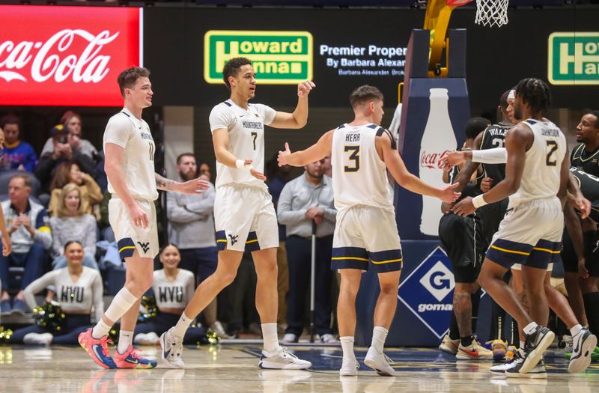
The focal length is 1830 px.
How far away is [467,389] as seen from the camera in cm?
1179

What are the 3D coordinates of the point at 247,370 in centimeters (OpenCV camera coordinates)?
(-40, 134, 1406)

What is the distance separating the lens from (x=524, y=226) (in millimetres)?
13133

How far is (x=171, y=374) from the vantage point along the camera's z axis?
13.5 m

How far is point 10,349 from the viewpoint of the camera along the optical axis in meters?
18.4

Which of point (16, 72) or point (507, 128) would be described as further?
point (16, 72)

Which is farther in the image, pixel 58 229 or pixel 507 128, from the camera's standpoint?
pixel 58 229

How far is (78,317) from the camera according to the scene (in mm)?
20000

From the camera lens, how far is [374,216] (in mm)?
13312

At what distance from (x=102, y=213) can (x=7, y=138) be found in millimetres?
2136

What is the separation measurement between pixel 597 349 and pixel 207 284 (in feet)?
12.8

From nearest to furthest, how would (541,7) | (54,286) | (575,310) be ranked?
(575,310), (54,286), (541,7)

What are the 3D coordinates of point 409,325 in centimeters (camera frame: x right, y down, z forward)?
(108, 127, 1805)

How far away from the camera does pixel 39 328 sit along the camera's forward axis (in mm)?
19750

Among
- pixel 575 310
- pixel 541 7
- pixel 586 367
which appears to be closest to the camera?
pixel 586 367

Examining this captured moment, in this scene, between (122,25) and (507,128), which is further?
(122,25)

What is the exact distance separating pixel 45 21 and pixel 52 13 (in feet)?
0.45

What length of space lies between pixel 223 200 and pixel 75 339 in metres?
5.88

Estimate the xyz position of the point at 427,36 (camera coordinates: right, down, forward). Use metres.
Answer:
(1.26, -1.59, 18.16)

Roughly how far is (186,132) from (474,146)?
8.89 metres

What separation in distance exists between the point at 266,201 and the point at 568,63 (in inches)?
414

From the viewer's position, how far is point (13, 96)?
77.2 feet

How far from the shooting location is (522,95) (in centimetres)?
1340
